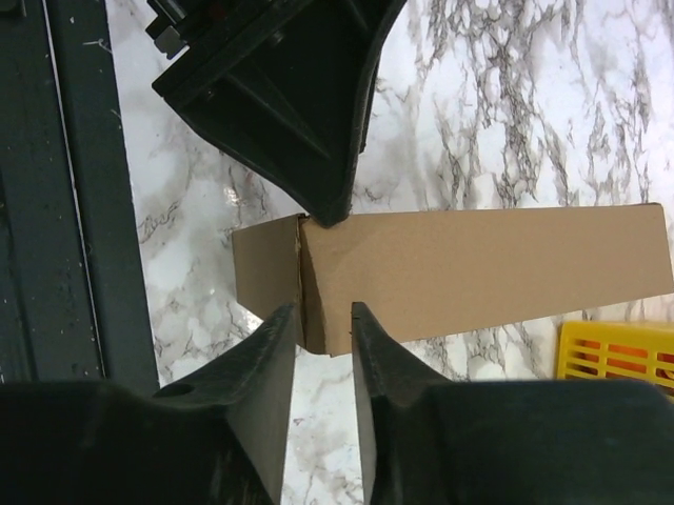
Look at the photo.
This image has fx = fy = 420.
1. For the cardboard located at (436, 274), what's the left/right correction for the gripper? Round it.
Right: 0.05 m
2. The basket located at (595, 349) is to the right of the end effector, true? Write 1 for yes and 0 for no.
1
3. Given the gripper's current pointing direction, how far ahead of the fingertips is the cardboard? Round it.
0.04 m
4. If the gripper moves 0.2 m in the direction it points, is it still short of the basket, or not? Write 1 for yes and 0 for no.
0
